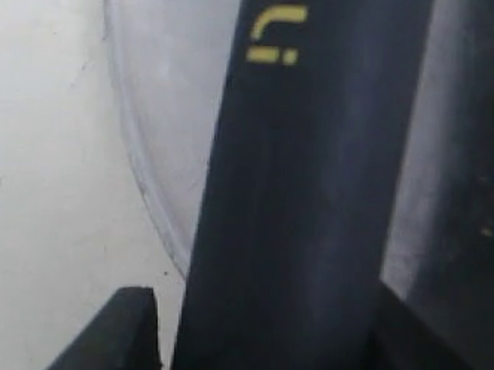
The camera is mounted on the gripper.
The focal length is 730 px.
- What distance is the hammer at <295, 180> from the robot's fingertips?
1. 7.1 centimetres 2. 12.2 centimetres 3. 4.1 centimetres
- 3. 4.1 centimetres
